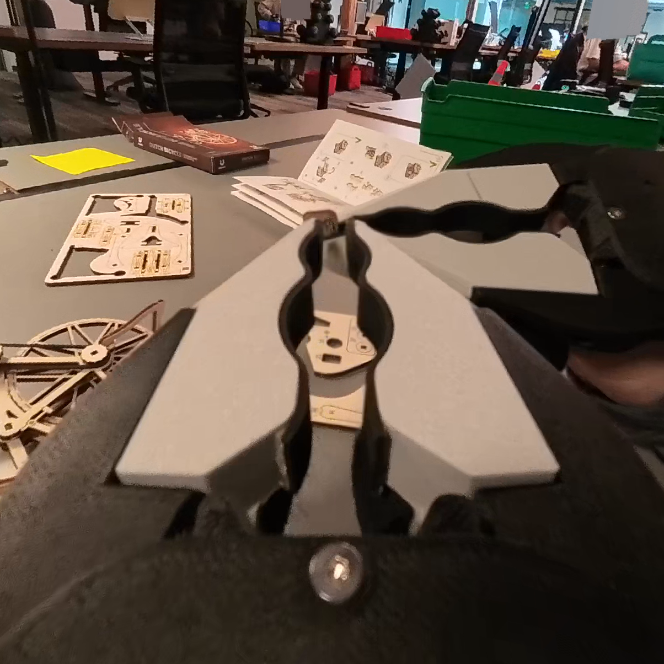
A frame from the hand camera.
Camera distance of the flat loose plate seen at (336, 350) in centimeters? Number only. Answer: 25.8
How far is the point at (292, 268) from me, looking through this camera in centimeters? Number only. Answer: 10.8
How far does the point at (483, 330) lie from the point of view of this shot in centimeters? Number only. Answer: 9.0
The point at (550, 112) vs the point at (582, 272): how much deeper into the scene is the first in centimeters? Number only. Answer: 34.8
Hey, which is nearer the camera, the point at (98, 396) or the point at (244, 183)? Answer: point at (98, 396)
